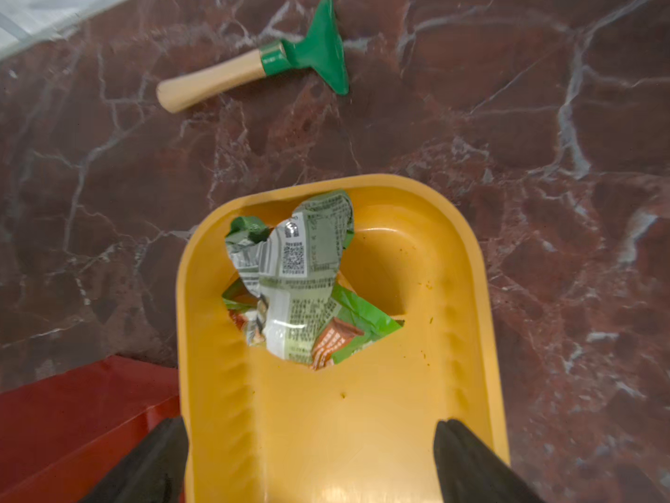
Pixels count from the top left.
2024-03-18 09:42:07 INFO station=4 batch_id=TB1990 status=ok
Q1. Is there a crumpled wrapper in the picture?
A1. Yes, there is.

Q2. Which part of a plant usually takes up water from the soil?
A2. The roots.

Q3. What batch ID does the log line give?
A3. The batch ID in the log line is TB1990.

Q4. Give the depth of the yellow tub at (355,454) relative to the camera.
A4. 21.0 cm, roughly.

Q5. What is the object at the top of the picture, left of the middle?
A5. It is a small tool with a light wooden handle and a green head.

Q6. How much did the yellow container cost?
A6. I can't tell its price from the photo.

